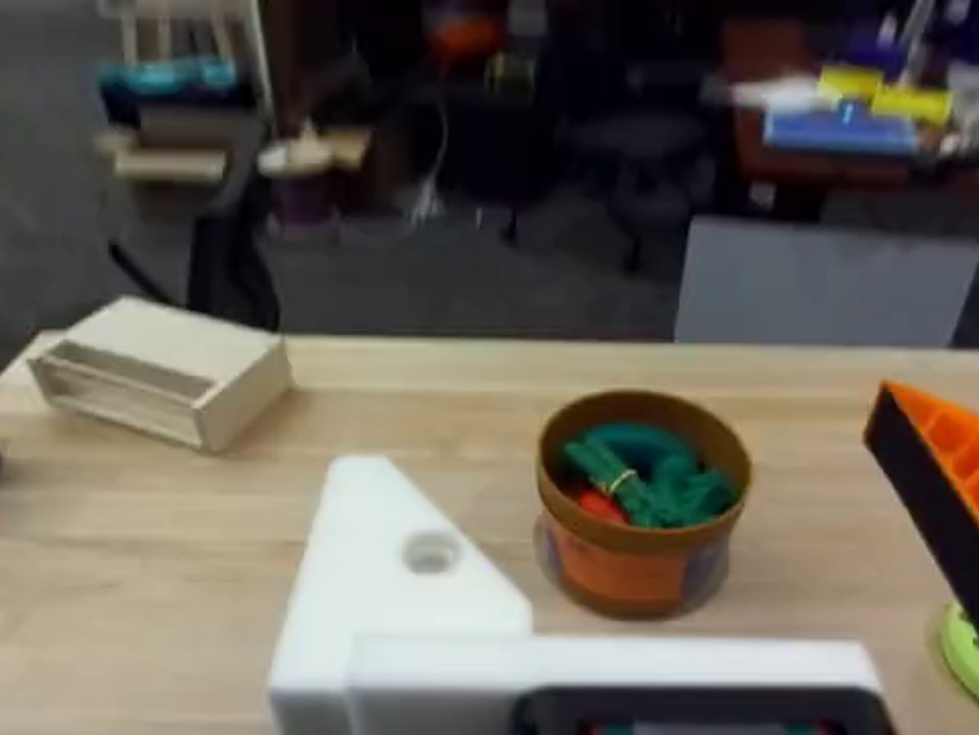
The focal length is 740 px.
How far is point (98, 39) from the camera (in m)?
5.38
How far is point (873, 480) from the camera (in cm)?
60.2
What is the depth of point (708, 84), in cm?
299.9
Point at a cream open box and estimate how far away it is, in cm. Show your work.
Location: (156, 372)
Endpoints: (52, 343), (277, 402)
Apparent span = sqrt((277 - 52)^2 + (402 - 343)^2) = 233 px
Real span: about 20.0 cm
Distance from the camera = focal length * real span / apparent span = 740 * 20.0 / 233 = 63.5 cm
